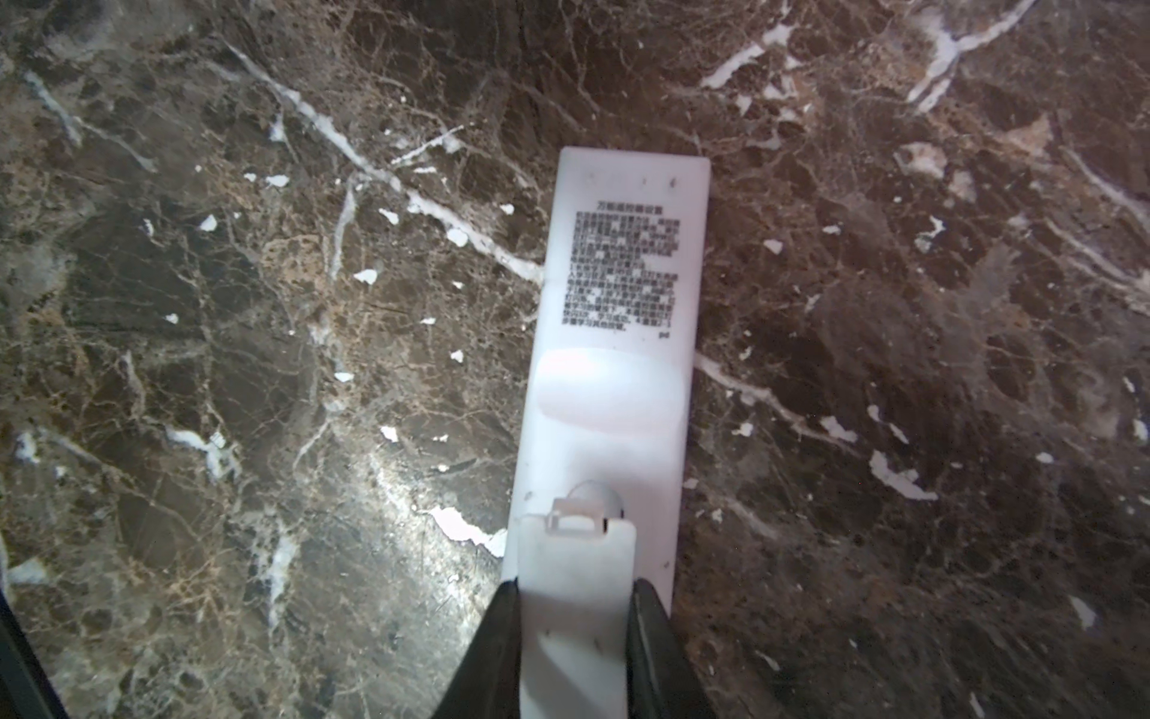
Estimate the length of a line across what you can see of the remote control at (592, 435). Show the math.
Physical size ≈ 4.6 cm
Edge pixels: (521, 429), (684, 443)
Size in the image = √((684 − 521)² + (443 − 429)²) = 164 px
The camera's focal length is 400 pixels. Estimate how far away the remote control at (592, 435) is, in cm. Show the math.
Distance from the camera = focal length × physical size ÷ size in the image = 400 × 4.6 ÷ 164 = 11.2 cm
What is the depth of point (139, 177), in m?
0.162
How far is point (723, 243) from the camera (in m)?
0.140
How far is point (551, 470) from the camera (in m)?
0.113
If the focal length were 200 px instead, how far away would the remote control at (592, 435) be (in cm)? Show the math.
Distance from the camera = focal length × physical size ÷ size in the image = 200 × 4.6 ÷ 164 = 5.6 cm
